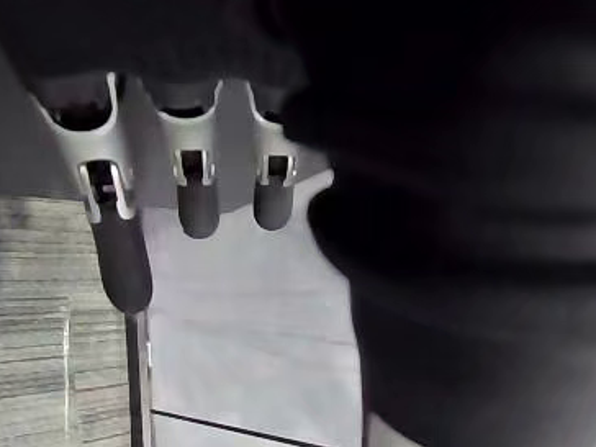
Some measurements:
(1) Which is nearest the camera out of point x=456, y=300 and point x=36, y=38? Reply in plain English.
Solution: Closer: point x=456, y=300
(2) Pick the nearer of point x=108, y=182 and point x=67, y=442. Reply in plain English.
Solution: The closer one is point x=108, y=182.
(3) Give me the depth of point x=51, y=69. Give it in mm. A rough figure will do. Reply in plain English.
Solution: About 88 millimeters from the camera.
(4) Could you estimate how far point x=23, y=365 is from the camera, in mm? A rough figure will do. Reply in plain English.
Solution: Somewhere near 536 millimeters.
(5) Please compute the straight-line distance between point x=23, y=365 and point x=51, y=69. Give it in mm. A rough figure will do. Reply in plain English.
Solution: approx 558 millimeters
(6) depth from camera for point x=28, y=282
Give it in mm. A rough figure will do. Reply in plain English.
Solution: 552 millimeters or so.
(7) Please compute the straight-line distance between point x=36, y=38 and point x=456, y=300. Give it in mm. A rough figure will do. Reply in plain English.
Solution: I'd say 74 millimeters.
